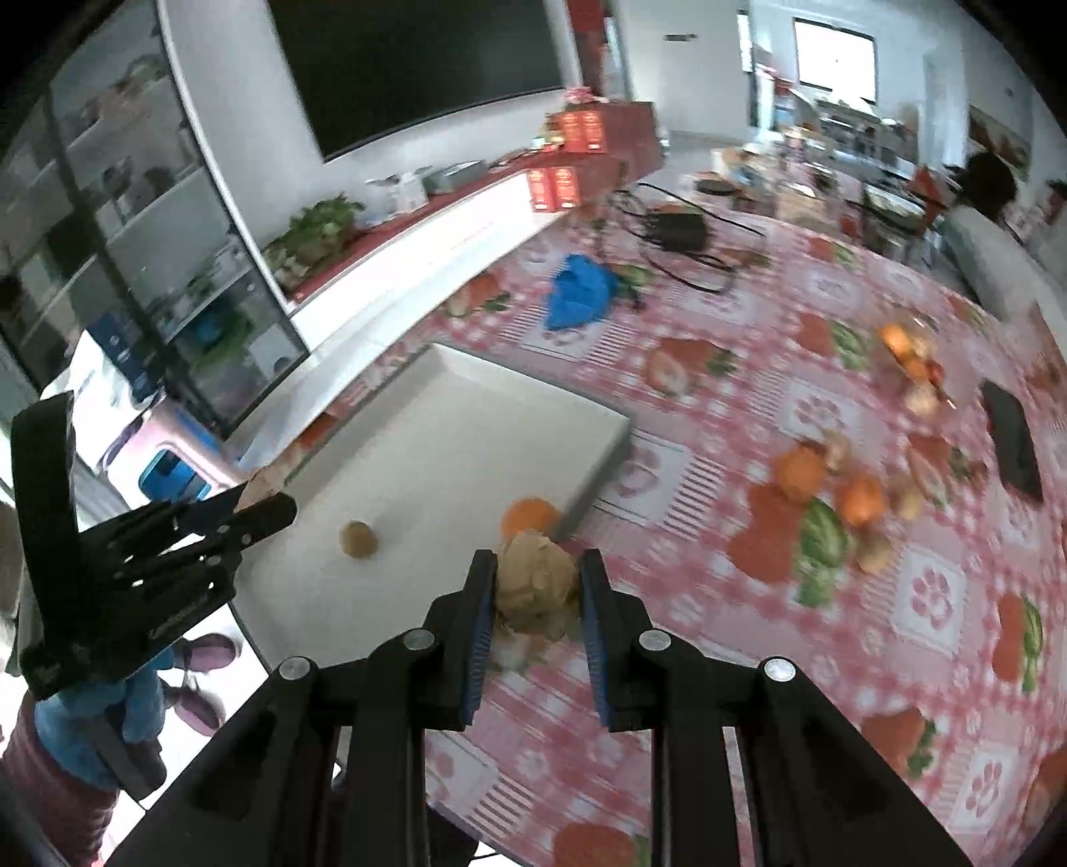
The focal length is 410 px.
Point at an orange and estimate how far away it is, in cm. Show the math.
Location: (531, 513)
Opposite edges: (501, 522), (560, 513)
Apparent span = sqrt((560 - 501)^2 + (522 - 513)^2) = 60 px
Physical span ≈ 3.6 cm
Depth = focal length * physical span / apparent span = 410 * 3.6 / 60 = 24.6 cm
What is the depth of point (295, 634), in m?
0.239
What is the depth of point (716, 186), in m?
0.718
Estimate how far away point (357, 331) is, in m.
1.572
